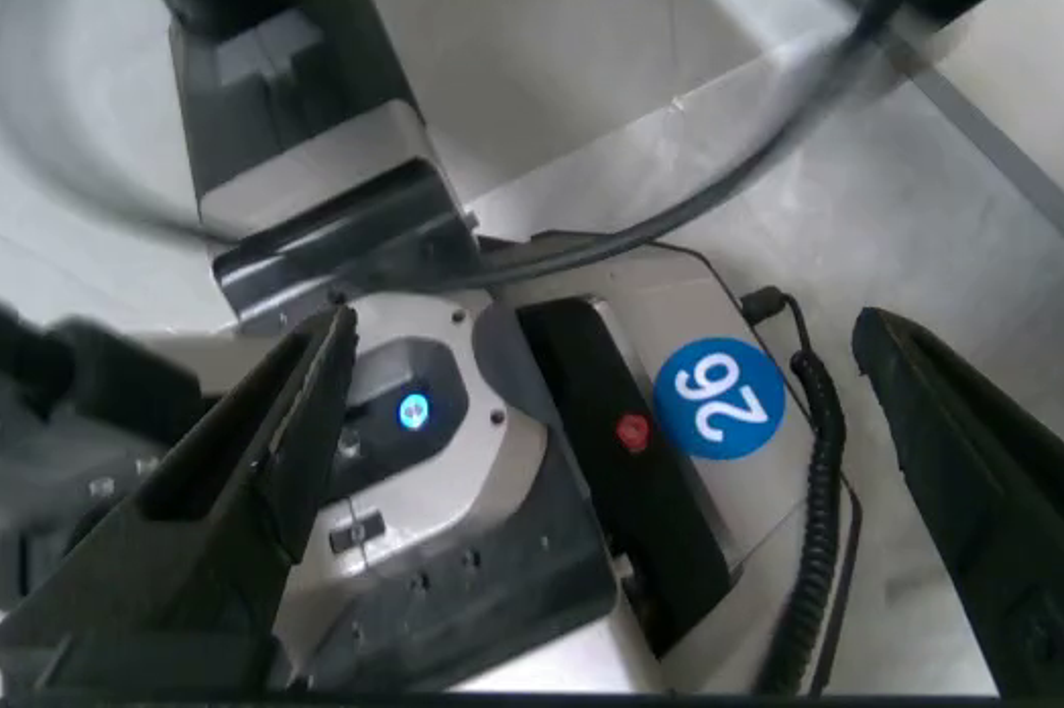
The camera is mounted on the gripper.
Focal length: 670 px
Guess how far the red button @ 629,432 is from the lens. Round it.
approximately 0.50 meters
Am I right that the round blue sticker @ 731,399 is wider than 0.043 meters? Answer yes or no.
yes
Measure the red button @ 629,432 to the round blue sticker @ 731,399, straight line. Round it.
approximately 0.08 meters
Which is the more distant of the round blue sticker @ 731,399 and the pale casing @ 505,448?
the round blue sticker
